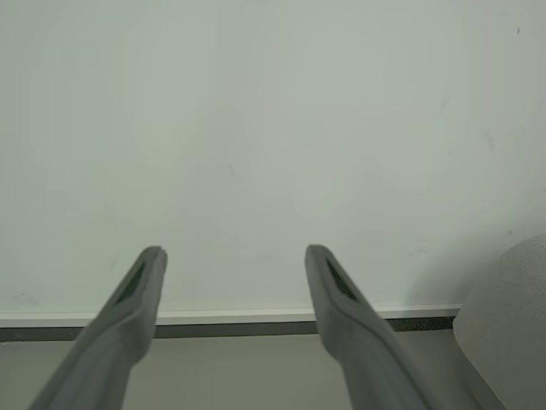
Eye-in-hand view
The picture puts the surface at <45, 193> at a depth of 50.4 cm.
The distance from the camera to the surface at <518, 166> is 66.1 cm.
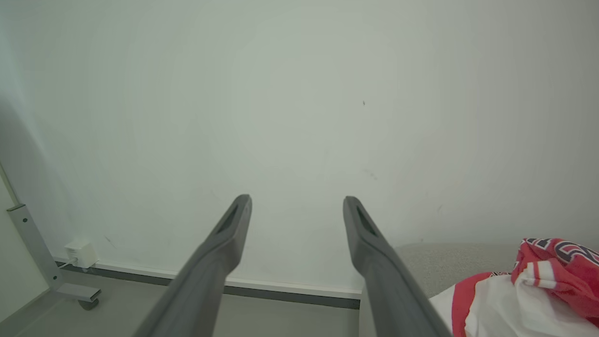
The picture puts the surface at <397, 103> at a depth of 49.8 cm.
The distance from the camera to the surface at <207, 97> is 57.7 cm.
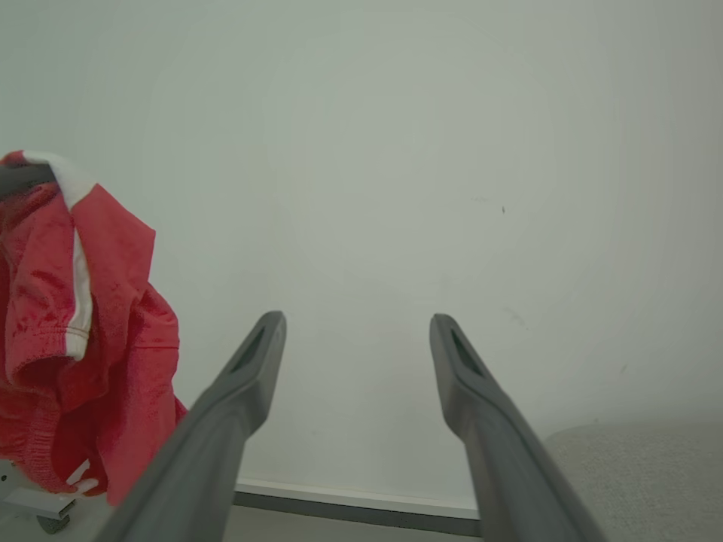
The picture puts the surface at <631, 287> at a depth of 52.1 cm.
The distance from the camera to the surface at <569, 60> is 48.7 cm.
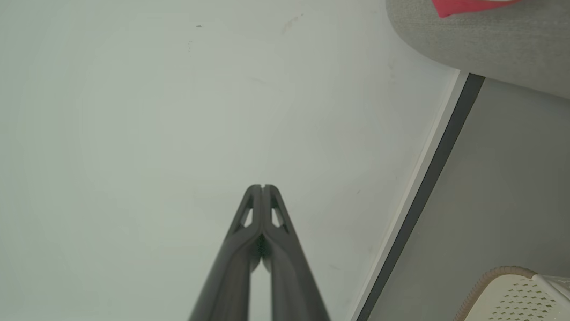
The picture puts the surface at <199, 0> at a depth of 46.0 cm.
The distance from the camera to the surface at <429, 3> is 27.5 cm.
